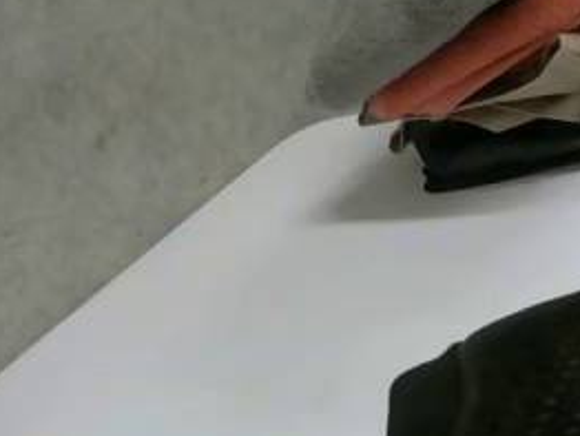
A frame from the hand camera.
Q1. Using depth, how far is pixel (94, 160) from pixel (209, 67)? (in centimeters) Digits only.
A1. 17.4

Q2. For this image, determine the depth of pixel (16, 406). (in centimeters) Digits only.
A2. 65.2

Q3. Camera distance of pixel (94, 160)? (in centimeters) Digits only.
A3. 80.5

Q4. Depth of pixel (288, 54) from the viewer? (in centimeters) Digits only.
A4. 100.3

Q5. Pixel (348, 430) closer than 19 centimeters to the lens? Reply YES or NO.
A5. NO

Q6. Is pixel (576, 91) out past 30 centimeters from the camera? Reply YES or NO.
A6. YES

